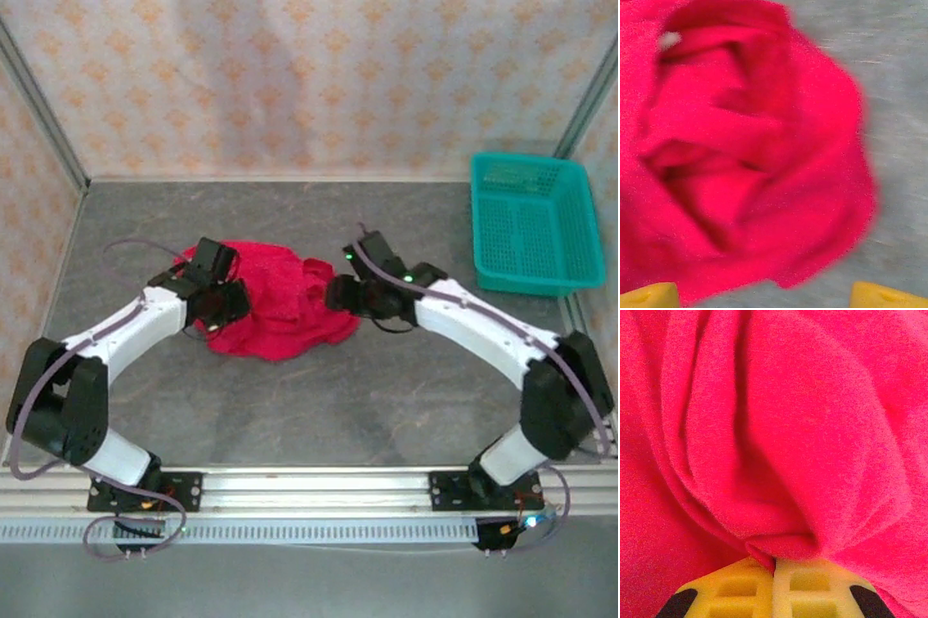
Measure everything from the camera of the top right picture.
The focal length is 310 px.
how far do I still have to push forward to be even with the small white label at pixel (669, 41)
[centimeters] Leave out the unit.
14.5

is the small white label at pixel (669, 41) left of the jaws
Yep

